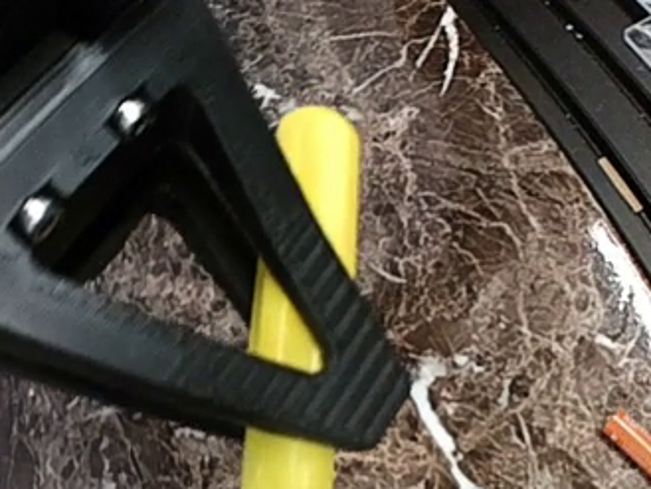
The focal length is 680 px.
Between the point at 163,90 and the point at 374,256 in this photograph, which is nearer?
the point at 163,90

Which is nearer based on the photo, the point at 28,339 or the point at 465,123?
the point at 28,339

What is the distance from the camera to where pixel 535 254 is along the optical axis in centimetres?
26.5

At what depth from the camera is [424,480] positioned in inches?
9.50

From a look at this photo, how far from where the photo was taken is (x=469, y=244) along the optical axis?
0.909ft

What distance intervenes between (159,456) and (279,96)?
192mm

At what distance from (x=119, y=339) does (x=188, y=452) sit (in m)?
0.209

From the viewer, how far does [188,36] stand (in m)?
0.101

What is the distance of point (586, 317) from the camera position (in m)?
0.246

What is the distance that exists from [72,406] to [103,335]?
25.3 centimetres

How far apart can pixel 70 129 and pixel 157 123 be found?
1.8 centimetres

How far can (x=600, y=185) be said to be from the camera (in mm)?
267

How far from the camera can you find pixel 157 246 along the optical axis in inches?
13.24

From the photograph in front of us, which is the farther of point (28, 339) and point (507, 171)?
point (507, 171)

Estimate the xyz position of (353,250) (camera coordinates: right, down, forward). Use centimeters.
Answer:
(0.5, 0.1, 11.6)

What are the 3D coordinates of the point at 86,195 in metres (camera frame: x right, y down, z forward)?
(-0.035, -0.007, 0.094)

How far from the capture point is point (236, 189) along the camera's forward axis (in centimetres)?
10.7

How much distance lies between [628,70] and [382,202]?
5.09 inches

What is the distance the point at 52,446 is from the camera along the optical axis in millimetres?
306

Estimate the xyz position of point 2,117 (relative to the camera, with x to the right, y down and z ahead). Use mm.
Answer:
(-44, -17, 85)

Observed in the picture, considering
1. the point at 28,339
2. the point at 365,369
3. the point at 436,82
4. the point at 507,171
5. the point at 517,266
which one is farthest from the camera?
the point at 436,82

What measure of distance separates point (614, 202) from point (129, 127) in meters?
0.222

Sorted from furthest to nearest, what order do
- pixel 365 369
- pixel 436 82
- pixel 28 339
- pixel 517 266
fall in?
1. pixel 436 82
2. pixel 517 266
3. pixel 365 369
4. pixel 28 339
